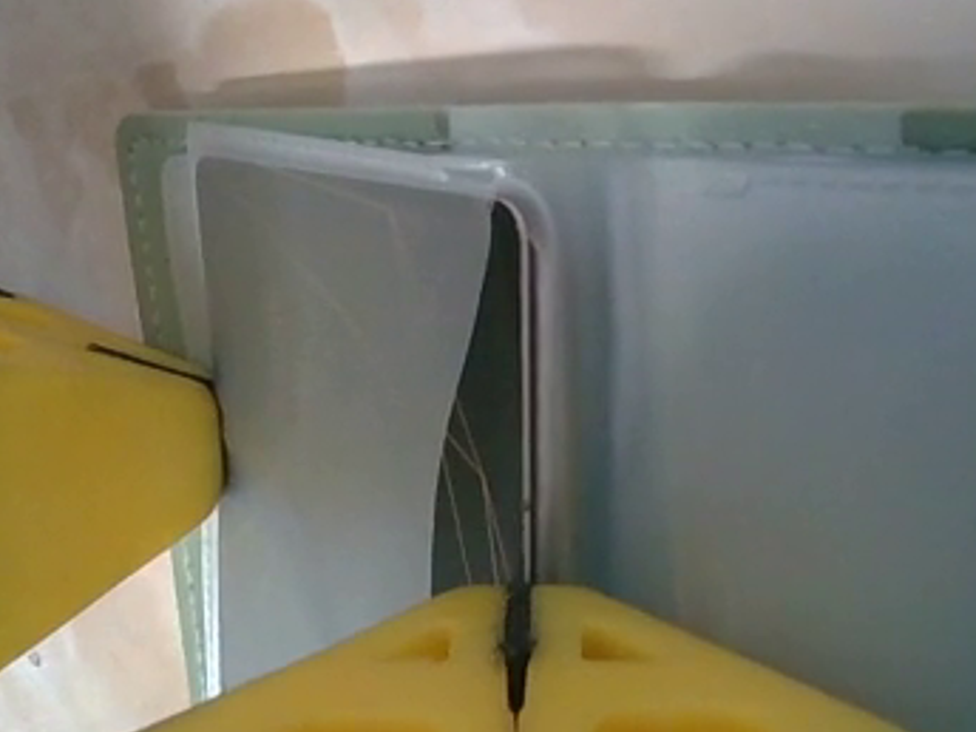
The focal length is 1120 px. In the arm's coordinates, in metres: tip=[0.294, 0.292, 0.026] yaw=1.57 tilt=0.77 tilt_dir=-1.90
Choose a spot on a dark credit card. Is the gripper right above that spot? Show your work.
Dark credit card: at (497, 384)
Spot straight below the gripper: (616, 584)
Error right in the image ≈ -0.013 m
Error up in the image ≈ 0.017 m
Image right, in the arm's axes = (cos(yaw), sin(yaw)) = (cos(1.57), sin(1.57)) = (0.001, 1.000)
Image up, in the arm's axes = (-sin(yaw), cos(yaw)) = (-1.000, 0.001)
Move = error right × image right + error up × image up = -0.013 × (0.001, 1.000) + 0.017 × (-1.000, 0.001) = (-0.017, -0.013) m
New position = tip + move = (0.294, 0.292) + (-0.017, -0.013) = (0.277, 0.279) m
Length of the move = √((-0.017)² + (-0.013)²) = 0.021 m
Lined up (within 0.02 m)? 0.021 ≥ 0.02, so no
